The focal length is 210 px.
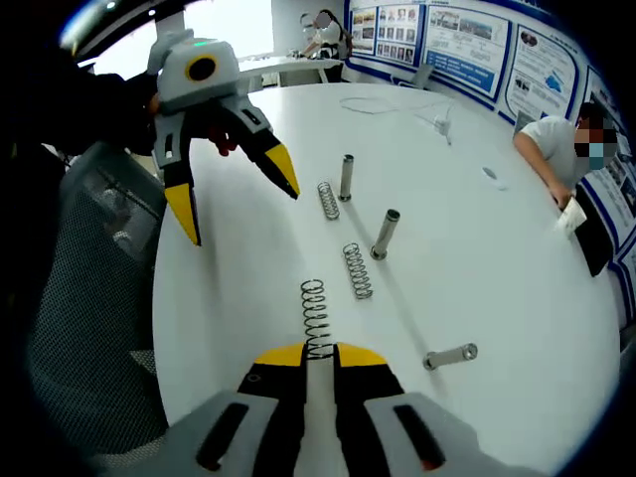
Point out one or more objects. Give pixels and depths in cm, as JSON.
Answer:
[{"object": "spring", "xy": [315, 316], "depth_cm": 16.8}]

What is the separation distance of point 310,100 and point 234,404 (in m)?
0.648

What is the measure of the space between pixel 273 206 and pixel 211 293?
4.90 inches

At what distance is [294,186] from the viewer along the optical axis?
16.5 cm

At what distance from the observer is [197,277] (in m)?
0.188

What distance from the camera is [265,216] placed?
235 millimetres

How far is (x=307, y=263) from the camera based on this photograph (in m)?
0.200

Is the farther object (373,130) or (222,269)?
(373,130)

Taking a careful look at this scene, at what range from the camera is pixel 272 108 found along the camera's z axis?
466 mm

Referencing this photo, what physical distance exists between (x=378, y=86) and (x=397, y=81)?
84.64 inches

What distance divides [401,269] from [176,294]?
233mm

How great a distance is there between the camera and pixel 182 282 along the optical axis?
184 mm

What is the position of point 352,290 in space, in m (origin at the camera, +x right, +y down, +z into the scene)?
(0.027, 0.041, 0.184)

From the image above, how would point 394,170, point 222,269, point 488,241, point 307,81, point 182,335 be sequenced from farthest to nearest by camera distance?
point 307,81 > point 394,170 > point 488,241 > point 222,269 > point 182,335

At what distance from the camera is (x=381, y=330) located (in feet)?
0.532

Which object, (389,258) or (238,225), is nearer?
(389,258)

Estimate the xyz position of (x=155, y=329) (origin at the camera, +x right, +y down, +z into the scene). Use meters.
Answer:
(-0.171, 0.087, 0.152)

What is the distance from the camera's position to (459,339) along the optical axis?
0.497 feet
